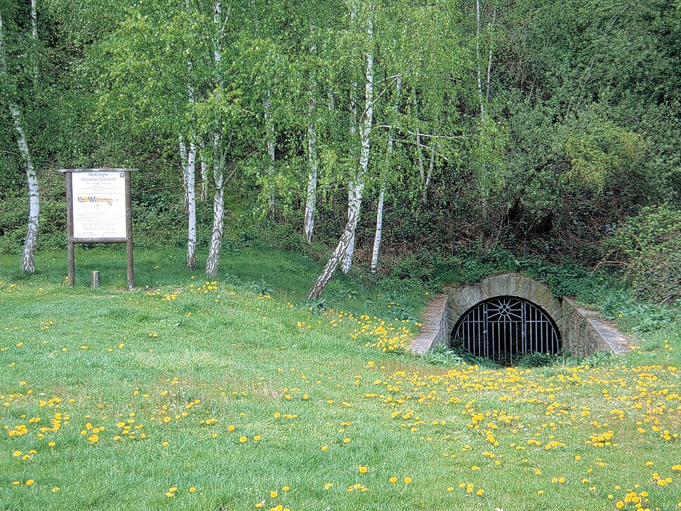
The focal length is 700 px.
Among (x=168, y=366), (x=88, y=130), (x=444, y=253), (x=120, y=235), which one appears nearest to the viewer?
(x=168, y=366)

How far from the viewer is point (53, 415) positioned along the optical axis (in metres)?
7.16

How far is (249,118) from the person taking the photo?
46.5 feet

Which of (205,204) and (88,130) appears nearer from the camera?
(88,130)

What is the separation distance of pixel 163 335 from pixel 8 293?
14.3 feet

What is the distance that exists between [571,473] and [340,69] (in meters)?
10.1

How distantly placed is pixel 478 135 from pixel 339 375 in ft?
21.4

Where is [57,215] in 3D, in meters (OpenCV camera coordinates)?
(-8.27, -1.18, 20.44)

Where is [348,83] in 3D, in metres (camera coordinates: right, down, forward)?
(0.17, -3.73, 15.10)

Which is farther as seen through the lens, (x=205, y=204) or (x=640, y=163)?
(x=205, y=204)

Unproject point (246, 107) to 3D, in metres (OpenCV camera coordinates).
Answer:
(-1.93, -3.02, 14.30)

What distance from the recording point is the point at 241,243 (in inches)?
747

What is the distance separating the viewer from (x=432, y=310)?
15922 mm

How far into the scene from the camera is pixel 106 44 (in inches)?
578

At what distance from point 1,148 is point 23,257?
8.04ft

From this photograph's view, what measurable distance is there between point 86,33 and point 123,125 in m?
4.30

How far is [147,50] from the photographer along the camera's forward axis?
548 inches

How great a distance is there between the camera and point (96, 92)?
48.1 ft

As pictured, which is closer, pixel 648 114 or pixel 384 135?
pixel 384 135

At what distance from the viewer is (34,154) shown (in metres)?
15.3

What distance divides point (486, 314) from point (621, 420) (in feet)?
36.8

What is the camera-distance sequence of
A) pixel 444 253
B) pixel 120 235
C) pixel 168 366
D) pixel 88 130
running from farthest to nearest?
pixel 444 253
pixel 88 130
pixel 120 235
pixel 168 366

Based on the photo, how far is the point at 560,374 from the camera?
9.80m
